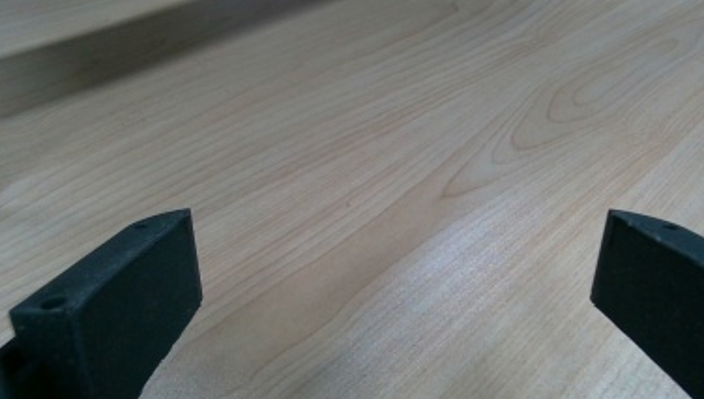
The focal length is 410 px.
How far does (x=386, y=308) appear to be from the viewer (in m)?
0.148

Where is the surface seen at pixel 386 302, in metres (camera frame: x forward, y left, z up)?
(0.149, -0.013, -0.038)

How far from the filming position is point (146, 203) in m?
0.184

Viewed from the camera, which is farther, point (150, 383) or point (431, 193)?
point (431, 193)

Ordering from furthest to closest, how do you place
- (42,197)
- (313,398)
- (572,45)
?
(572,45) → (42,197) → (313,398)

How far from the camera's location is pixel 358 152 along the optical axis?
0.206 m

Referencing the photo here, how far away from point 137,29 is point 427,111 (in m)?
0.230

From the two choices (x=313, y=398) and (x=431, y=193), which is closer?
(x=313, y=398)

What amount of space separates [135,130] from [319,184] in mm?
110

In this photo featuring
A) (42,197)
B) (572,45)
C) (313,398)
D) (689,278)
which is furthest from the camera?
(572,45)

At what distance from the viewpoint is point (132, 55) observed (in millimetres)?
277

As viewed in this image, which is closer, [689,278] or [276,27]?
[689,278]

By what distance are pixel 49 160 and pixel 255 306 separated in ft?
0.467

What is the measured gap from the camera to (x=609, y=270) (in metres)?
0.087

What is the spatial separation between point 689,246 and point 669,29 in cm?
30.9

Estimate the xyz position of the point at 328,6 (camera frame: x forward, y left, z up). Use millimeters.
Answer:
(324, 19, 154)

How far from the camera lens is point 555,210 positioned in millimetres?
178

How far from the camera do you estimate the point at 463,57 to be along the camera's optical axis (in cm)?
26.9

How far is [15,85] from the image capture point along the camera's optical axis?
253 millimetres

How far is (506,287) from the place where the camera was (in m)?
0.153

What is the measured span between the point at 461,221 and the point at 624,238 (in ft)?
0.304

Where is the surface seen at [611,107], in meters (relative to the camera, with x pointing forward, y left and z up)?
(0.229, -0.148, 0.052)

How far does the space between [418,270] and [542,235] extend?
0.056 meters
